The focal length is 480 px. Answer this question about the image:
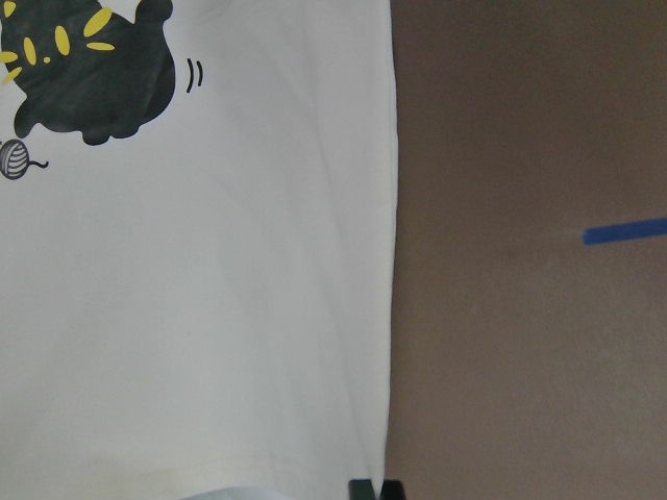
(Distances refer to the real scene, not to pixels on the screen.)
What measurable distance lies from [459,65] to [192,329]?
0.231m

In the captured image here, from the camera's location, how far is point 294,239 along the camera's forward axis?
0.299 metres

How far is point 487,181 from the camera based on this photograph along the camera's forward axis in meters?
0.287

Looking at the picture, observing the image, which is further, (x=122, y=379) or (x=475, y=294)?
(x=122, y=379)

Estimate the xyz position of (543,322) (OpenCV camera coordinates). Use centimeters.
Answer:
(12.0, 4.2, 27.6)

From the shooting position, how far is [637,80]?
0.256m

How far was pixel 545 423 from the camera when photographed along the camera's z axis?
11.00 inches

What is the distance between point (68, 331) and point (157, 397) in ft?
0.274

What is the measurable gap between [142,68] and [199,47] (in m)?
0.042

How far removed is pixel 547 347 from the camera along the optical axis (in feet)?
0.907

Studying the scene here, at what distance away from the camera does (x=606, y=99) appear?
26.1cm

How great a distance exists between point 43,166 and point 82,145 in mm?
36

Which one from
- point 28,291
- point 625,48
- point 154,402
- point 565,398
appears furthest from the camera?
point 28,291

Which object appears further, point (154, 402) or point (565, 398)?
point (154, 402)

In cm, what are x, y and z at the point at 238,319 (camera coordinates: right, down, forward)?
(-6.2, 4.5, 30.8)

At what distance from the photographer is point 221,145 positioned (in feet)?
1.016

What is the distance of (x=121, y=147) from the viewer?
0.324m

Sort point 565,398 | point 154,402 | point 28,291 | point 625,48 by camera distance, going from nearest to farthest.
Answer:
point 625,48 → point 565,398 → point 154,402 → point 28,291

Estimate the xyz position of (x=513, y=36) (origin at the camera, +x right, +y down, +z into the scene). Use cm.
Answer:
(9.9, -11.8, 26.8)

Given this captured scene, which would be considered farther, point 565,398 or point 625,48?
point 565,398

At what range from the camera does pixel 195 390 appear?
0.308 metres

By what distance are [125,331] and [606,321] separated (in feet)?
0.972

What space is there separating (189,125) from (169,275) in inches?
3.90
